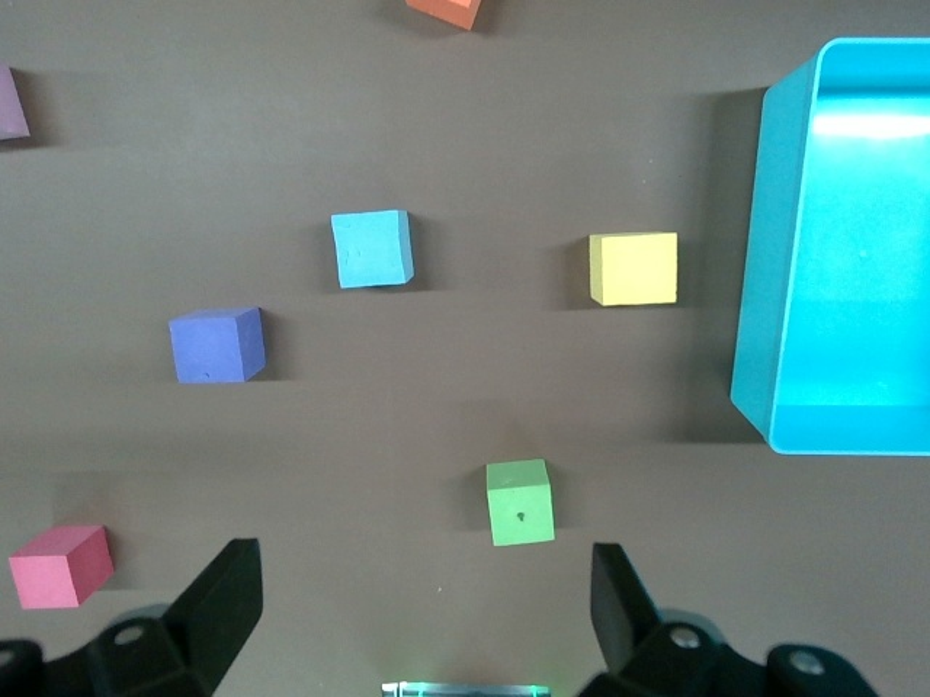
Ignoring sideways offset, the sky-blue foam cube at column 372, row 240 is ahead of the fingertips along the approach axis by 13 in.
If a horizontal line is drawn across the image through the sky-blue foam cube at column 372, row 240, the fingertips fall below it.
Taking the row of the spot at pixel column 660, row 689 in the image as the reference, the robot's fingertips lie above it.
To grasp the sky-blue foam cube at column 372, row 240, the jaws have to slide left.
